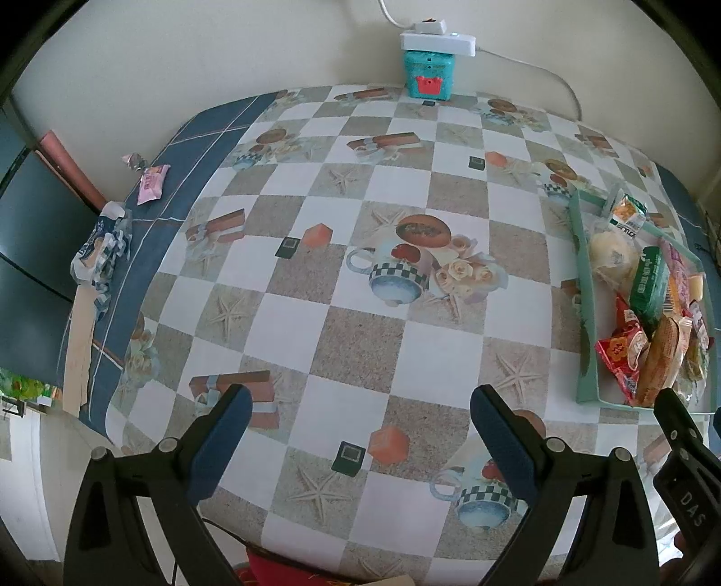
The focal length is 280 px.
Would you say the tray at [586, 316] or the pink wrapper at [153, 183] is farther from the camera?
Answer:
The pink wrapper
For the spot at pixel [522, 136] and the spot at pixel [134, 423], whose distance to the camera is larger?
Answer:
The spot at pixel [522, 136]
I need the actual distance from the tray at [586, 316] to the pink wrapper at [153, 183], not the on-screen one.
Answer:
62.0cm
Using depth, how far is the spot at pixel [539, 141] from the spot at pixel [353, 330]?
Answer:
39.2cm
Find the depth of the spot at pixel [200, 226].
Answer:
30.6cm
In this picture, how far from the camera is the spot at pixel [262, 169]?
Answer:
32.8cm
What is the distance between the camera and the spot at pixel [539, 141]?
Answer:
29.3cm
